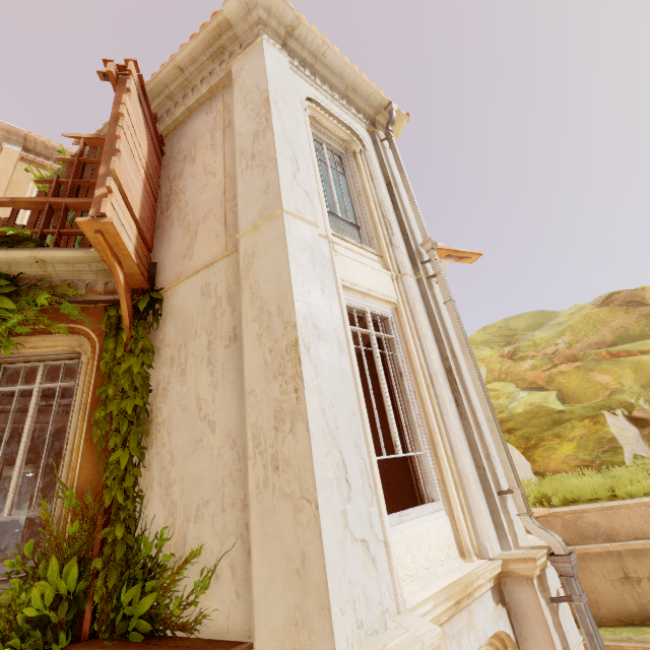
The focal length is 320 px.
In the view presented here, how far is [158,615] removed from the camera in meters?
2.99

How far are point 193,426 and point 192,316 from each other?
141 centimetres

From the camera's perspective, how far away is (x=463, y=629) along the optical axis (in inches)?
119

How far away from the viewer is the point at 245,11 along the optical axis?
5398mm

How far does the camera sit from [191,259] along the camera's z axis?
15.4ft

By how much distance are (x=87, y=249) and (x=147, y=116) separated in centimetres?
269

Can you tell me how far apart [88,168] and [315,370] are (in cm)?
601

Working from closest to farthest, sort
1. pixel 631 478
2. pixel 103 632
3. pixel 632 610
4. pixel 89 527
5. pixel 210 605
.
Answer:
pixel 210 605, pixel 103 632, pixel 89 527, pixel 632 610, pixel 631 478

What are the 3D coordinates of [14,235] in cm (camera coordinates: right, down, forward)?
(-429, -124, 449)

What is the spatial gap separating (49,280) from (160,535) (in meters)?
3.85

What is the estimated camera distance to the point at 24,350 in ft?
15.0

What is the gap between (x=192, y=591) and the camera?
2.90m

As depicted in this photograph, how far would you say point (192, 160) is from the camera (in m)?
5.63

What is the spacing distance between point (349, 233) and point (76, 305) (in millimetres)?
4356

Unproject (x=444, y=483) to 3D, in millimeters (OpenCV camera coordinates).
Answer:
(1486, 1979, 4047)

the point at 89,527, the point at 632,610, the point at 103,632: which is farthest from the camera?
the point at 632,610

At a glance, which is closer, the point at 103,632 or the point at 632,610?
the point at 103,632

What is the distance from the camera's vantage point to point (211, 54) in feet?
19.0

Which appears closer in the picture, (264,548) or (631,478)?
(264,548)

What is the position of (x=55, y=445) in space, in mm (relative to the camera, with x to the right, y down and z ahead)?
(-10099, 4507, 12172)

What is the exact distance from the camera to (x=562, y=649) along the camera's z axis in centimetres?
331

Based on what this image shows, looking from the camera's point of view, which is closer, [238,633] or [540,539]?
[238,633]

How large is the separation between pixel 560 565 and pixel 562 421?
822cm
